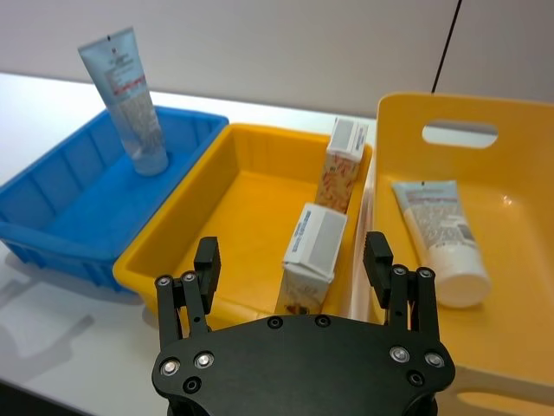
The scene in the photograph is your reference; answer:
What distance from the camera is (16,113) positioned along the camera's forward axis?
1.913ft

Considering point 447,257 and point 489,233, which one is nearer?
point 447,257

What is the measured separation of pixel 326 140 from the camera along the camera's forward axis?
385 mm

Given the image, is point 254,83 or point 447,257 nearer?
point 447,257

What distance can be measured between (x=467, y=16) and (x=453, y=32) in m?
0.023

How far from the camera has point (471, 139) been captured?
0.504 meters

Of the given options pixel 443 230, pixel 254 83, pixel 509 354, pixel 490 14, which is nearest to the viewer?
pixel 509 354

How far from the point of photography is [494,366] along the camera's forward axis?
0.272 meters

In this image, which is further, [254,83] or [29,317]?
[254,83]

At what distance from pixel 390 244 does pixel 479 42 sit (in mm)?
291

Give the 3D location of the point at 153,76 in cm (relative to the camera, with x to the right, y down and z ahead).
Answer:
(-22.8, -23.7, 61.8)

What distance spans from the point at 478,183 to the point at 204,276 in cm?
37.2

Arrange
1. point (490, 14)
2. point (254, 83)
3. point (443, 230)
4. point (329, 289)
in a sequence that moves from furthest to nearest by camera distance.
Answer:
1. point (254, 83)
2. point (490, 14)
3. point (443, 230)
4. point (329, 289)

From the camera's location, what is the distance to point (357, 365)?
10.5 cm

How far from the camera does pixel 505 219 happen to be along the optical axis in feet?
1.234

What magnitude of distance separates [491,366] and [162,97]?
61.9cm

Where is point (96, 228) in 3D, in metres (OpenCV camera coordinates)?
(-0.212, 0.026, 0.393)

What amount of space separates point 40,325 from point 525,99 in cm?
62.6

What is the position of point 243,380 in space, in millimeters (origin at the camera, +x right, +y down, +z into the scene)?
(-11, 54, 104)

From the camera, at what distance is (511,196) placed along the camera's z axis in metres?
0.389

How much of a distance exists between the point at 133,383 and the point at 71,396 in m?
0.048

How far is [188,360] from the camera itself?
0.358 ft

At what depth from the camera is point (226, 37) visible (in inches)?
20.59
